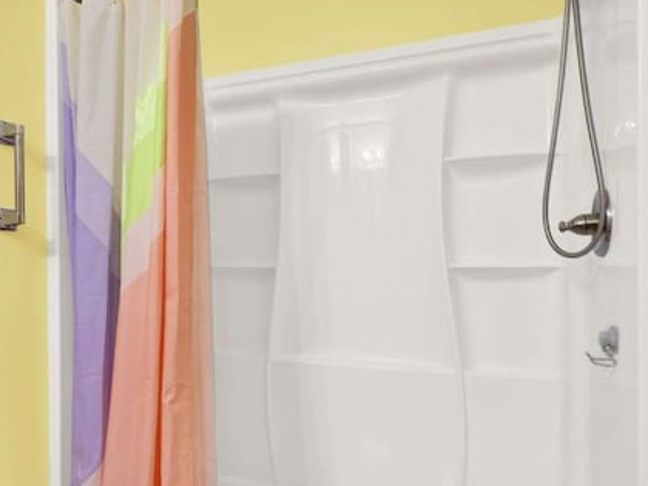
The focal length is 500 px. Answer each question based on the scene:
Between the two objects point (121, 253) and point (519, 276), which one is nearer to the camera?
point (121, 253)

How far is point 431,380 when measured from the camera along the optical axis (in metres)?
1.72

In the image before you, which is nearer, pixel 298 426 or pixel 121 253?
pixel 121 253

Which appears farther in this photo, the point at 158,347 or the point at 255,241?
the point at 255,241

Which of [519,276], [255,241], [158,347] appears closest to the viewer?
[158,347]

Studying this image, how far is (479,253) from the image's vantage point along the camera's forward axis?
5.65 ft

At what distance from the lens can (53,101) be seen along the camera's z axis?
1.25 meters

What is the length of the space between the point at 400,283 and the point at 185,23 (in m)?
1.08

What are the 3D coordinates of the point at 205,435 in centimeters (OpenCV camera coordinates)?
(-28, 46, 116)

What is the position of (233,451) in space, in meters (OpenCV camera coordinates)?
(-0.38, 0.86, 2.01)

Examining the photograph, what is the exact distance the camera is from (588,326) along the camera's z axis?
140 centimetres

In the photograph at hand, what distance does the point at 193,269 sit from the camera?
3.87 feet

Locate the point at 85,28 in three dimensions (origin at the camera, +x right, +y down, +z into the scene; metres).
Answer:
(-0.60, -0.54, 1.25)

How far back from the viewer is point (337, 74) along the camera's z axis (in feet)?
6.00

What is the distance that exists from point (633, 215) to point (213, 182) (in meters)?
1.56

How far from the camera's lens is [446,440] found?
66.8 inches

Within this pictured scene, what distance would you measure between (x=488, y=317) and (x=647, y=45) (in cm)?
107

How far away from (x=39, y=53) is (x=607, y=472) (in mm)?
1720

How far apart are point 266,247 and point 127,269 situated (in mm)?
883

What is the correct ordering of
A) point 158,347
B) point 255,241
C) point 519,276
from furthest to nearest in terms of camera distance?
1. point 255,241
2. point 519,276
3. point 158,347

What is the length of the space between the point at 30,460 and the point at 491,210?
1.54 metres

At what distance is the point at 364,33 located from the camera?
1.83 m

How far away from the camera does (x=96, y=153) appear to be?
47.8 inches
